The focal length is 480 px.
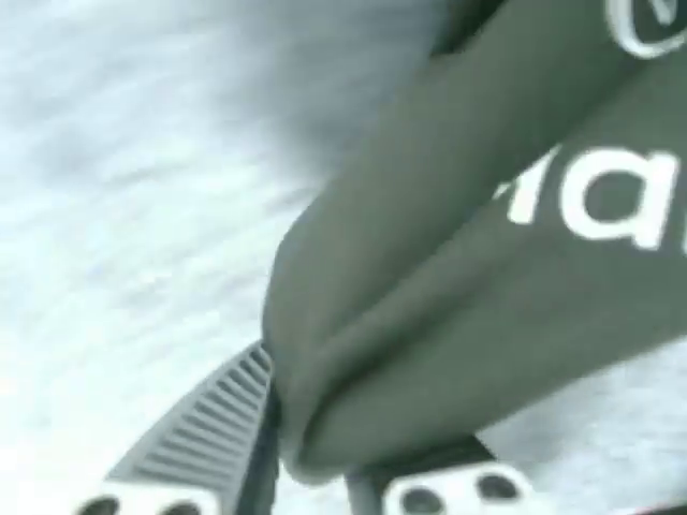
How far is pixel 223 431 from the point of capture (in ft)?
0.292

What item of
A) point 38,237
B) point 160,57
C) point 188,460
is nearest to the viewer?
point 188,460

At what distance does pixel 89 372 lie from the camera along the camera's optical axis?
0.622 feet

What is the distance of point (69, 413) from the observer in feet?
0.655

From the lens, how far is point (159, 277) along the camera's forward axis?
0.559 feet

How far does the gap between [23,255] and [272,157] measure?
0.298ft

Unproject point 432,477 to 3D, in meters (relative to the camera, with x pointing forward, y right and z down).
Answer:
(0.075, 0.014, 0.034)

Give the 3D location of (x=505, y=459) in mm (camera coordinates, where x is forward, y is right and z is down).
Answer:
(235, 79, 97)

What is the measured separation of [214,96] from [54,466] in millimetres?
181

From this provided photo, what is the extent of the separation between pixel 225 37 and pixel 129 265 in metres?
0.083

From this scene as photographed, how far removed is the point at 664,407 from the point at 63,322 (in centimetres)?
25.9

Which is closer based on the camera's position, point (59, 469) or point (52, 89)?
point (52, 89)

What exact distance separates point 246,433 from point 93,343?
0.121m

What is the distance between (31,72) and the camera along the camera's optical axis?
5.29 inches

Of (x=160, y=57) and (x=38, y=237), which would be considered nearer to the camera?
(x=160, y=57)

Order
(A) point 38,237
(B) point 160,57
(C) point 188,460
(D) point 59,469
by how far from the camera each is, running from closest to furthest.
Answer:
(C) point 188,460, (B) point 160,57, (A) point 38,237, (D) point 59,469

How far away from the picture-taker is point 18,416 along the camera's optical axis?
0.199 metres

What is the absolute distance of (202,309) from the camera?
178mm

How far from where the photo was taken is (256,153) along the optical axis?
0.493 ft

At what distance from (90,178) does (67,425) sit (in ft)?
0.373

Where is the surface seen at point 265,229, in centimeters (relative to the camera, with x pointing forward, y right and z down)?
(16.3, -2.6, -1.0)

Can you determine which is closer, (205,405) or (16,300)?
(205,405)

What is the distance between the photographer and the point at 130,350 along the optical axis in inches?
7.30
